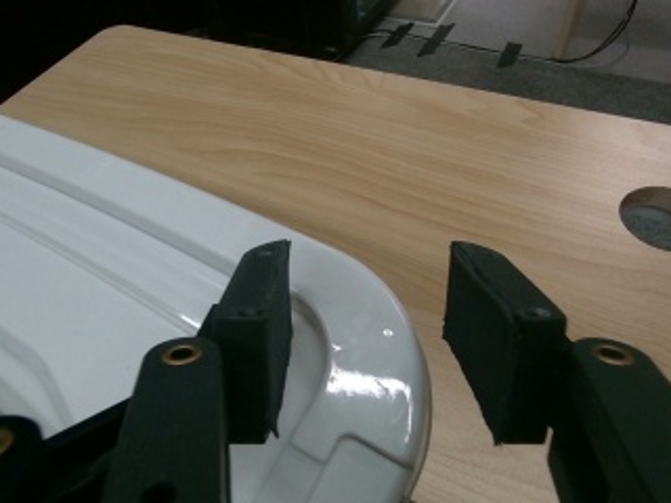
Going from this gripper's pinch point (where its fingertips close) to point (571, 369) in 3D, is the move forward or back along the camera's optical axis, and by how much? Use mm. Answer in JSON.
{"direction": "back", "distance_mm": 44}

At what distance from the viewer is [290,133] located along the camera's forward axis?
352 mm

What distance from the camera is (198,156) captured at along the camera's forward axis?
35.1 centimetres

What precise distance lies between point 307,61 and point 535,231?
0.832 feet

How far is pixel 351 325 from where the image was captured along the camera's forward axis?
9.0 centimetres

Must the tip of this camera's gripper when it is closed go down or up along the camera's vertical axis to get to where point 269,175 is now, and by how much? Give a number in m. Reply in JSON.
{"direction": "up", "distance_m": 0.061}

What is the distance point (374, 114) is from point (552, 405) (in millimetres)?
308

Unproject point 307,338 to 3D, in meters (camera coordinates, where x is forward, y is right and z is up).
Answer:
(0.094, -0.006, -0.018)

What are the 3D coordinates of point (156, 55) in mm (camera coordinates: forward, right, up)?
(450, -178, 195)

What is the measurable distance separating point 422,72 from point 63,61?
46.15 inches

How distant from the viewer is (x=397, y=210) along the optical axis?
29.3 centimetres

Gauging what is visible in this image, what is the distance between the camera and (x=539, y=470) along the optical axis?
0.648 ft

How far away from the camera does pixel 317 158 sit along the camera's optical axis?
33.2 centimetres

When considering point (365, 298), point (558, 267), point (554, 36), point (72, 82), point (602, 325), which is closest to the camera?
point (365, 298)

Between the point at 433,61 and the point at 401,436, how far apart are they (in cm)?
154.5

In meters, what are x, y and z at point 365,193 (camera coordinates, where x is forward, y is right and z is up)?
(0.305, 0.020, 0.038)

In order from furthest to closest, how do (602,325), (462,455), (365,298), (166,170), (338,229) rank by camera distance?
(166,170), (338,229), (602,325), (462,455), (365,298)

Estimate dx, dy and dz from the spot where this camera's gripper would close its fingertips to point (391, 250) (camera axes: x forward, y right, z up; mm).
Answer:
(163, 25, 7)

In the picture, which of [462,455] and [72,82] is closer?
[462,455]

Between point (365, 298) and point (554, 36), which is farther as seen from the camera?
point (554, 36)

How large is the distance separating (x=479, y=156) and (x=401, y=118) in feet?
0.23

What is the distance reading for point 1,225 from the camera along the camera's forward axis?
162mm

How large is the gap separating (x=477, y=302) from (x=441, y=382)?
0.507 feet

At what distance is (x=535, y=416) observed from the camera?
0.07m

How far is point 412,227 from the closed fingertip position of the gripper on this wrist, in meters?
0.18

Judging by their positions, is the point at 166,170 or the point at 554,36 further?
the point at 554,36

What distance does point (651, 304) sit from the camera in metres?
0.23
